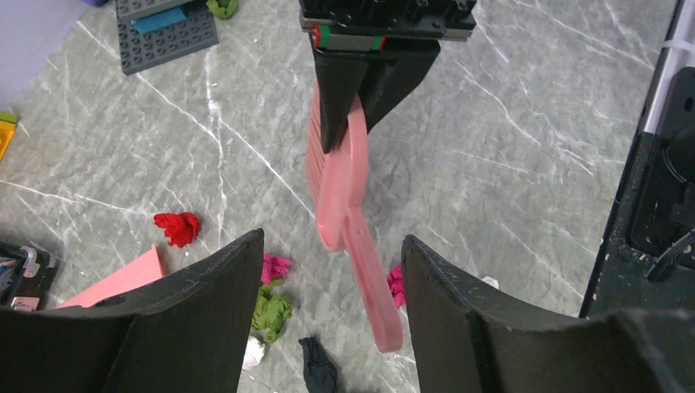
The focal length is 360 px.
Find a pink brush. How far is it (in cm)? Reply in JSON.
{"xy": [336, 169], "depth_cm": 21.7}
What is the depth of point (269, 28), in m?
0.448
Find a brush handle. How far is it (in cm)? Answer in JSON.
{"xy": [370, 276], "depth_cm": 17.8}
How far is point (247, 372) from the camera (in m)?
0.325
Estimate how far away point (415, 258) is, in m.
0.117
